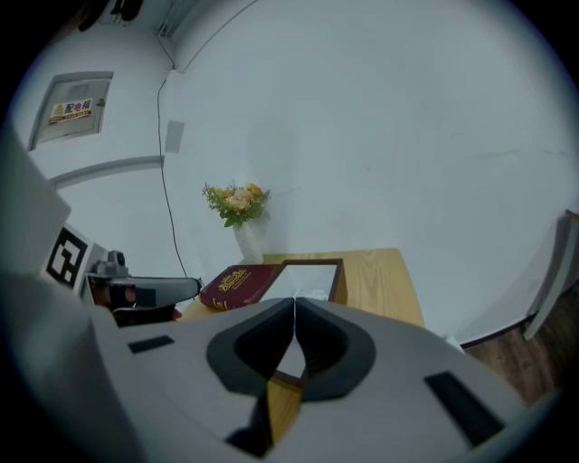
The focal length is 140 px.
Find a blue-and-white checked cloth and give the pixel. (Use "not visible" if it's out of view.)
not visible
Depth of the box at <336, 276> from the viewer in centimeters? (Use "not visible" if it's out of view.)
20.5 cm, roughly.
